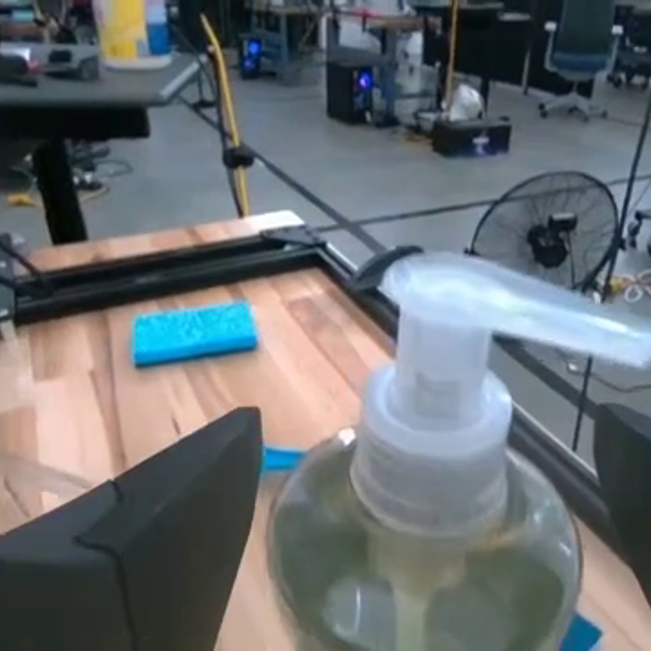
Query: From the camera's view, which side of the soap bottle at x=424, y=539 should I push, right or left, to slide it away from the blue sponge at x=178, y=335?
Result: left
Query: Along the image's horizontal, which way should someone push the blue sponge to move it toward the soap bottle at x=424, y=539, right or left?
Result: right
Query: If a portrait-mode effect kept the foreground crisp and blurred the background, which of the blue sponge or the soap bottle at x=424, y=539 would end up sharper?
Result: the soap bottle
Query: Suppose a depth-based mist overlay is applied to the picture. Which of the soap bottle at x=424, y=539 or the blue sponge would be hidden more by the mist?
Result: the blue sponge
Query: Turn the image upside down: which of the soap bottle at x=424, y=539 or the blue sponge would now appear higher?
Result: the soap bottle
